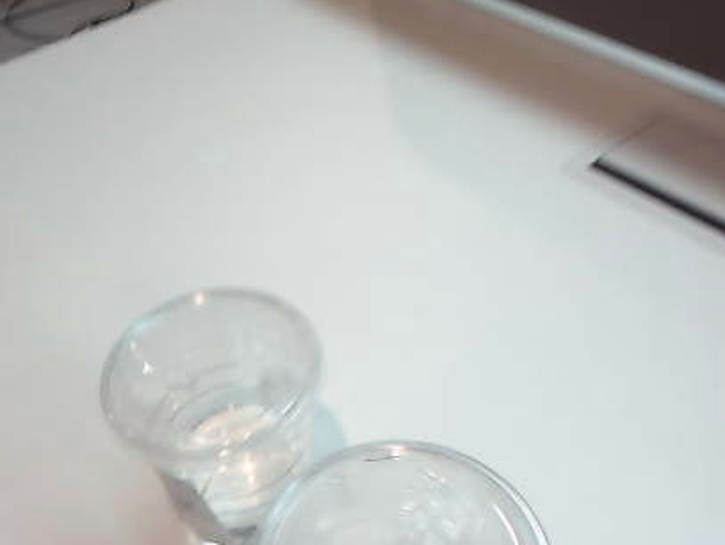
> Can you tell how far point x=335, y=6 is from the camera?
0.87 metres
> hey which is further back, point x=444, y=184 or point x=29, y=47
point x=29, y=47
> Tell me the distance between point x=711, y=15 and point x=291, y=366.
0.49 metres
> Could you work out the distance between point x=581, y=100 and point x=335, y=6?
0.30 metres
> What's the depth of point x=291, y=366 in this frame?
0.34 metres
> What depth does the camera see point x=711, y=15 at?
0.65 metres
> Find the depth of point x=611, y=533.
0.41 metres
